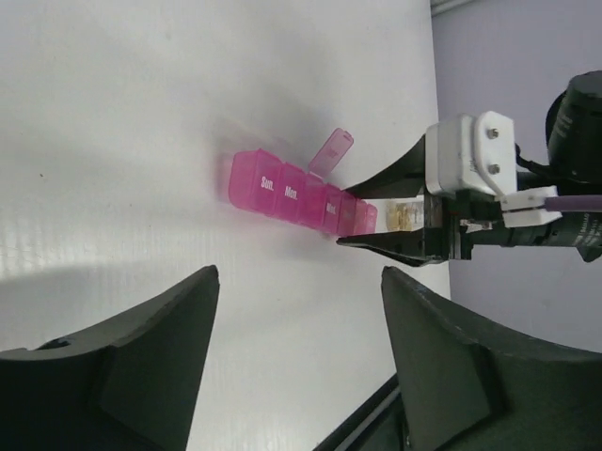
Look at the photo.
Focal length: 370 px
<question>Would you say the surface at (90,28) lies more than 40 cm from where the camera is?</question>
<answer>no</answer>
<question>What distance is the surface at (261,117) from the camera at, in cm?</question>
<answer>~28.0 cm</answer>
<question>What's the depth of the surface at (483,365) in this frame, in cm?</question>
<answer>~6.4 cm</answer>
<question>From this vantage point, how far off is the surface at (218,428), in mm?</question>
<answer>~229 mm</answer>
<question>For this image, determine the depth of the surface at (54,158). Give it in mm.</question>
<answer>~161 mm</answer>
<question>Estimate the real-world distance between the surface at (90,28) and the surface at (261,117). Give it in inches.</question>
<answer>~5.0 in</answer>
